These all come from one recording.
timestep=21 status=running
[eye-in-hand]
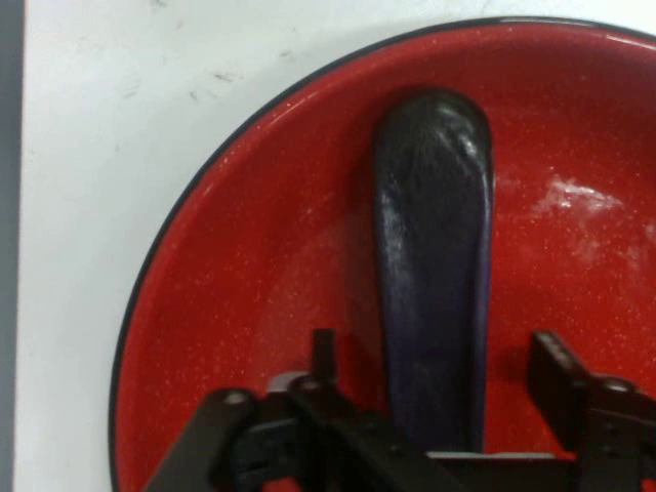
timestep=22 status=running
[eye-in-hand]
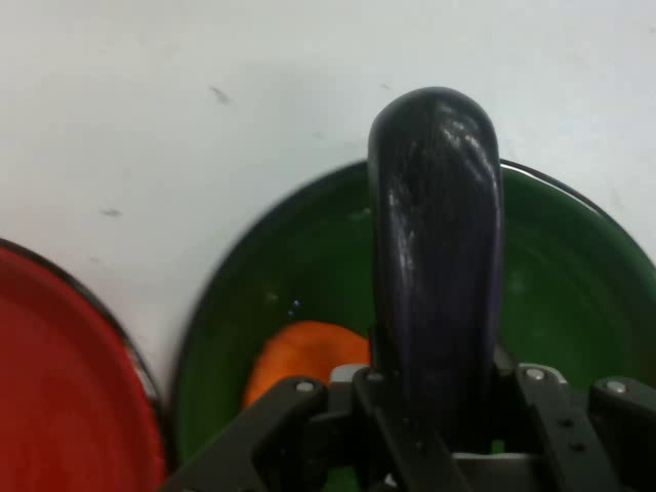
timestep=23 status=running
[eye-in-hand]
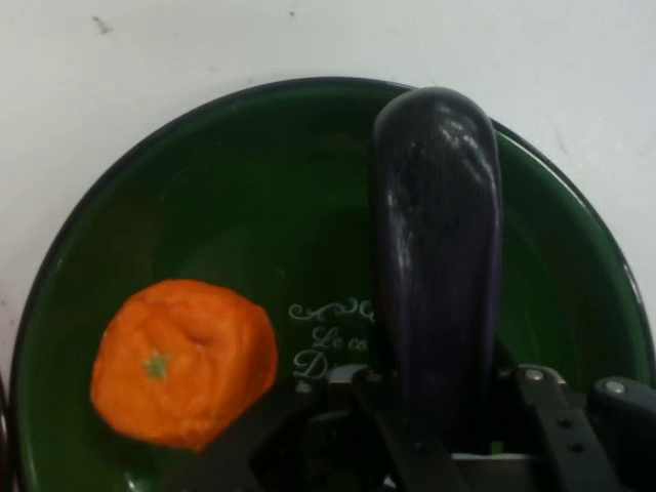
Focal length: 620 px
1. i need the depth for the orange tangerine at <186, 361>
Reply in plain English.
From the lens, the orange tangerine at <186, 361> is about 204 millimetres away.
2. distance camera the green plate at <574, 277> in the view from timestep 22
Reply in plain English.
The estimated depth of the green plate at <574, 277> in the view from timestep 22 from the camera is 304 millimetres.
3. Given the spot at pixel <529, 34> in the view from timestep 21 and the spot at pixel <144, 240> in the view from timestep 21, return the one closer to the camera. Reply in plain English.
Of the spot at pixel <529, 34> in the view from timestep 21 and the spot at pixel <144, 240> in the view from timestep 21, the camera is closer to the spot at pixel <529, 34> in the view from timestep 21.
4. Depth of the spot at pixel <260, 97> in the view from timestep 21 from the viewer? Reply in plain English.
The spot at pixel <260, 97> in the view from timestep 21 has a depth from the camera of 237 millimetres.
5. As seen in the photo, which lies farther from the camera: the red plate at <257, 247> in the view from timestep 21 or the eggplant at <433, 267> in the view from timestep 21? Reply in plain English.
Comparing the eggplant at <433, 267> in the view from timestep 21 and the red plate at <257, 247> in the view from timestep 21, the more distant object is the red plate.
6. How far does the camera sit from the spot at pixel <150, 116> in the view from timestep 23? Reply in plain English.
The depth of the spot at pixel <150, 116> in the view from timestep 23 is 270 millimetres.
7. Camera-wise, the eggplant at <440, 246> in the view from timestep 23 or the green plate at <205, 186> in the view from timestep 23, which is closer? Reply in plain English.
Comparing the eggplant at <440, 246> in the view from timestep 23 and the green plate at <205, 186> in the view from timestep 23, the smaller distance from the camera belongs to the eggplant.
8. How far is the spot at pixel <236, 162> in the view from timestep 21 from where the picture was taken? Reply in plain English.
The picture puts the spot at pixel <236, 162> in the view from timestep 21 at a depth of 209 millimetres.
